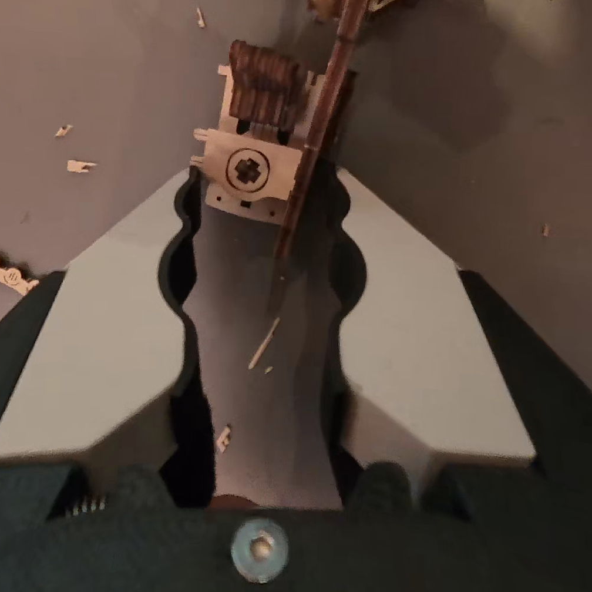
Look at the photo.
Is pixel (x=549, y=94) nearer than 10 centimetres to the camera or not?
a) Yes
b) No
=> b
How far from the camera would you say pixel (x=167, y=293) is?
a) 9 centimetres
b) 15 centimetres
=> a
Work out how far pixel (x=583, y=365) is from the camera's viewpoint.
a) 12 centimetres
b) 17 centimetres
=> b
